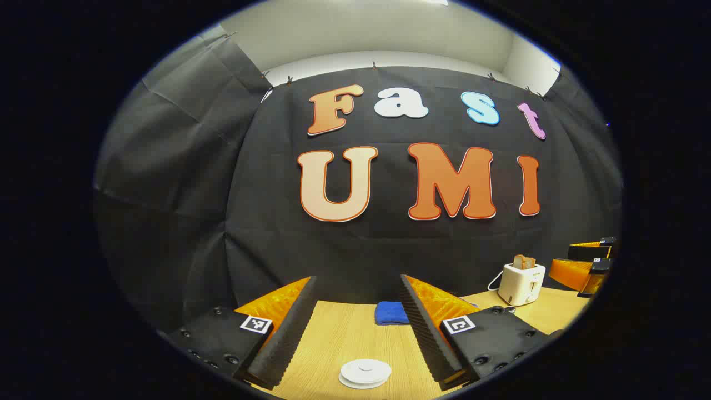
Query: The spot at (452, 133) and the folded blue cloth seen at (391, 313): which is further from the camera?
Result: spot at (452, 133)
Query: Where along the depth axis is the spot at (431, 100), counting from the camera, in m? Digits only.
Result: 0.640
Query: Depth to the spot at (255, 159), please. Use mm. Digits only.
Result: 678
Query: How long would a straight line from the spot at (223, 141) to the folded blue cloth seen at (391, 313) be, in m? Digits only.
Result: 0.985
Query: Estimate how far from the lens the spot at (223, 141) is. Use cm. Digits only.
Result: 55.7
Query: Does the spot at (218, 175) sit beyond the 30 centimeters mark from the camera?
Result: Yes
